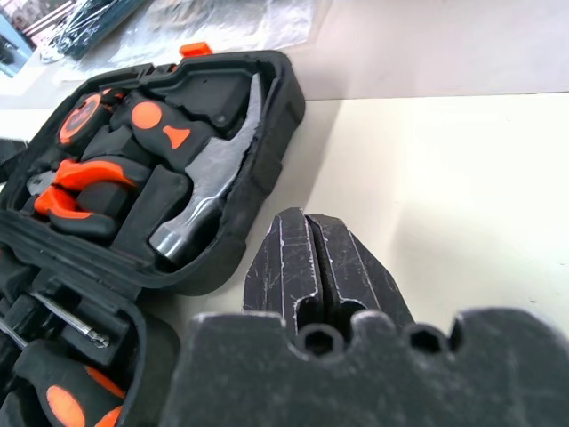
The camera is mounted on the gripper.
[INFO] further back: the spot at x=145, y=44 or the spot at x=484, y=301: the spot at x=145, y=44
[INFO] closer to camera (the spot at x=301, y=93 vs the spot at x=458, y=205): the spot at x=458, y=205
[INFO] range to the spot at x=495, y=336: 0.048 metres
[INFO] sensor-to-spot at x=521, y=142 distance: 0.138 metres
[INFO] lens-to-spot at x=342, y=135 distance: 0.182 metres
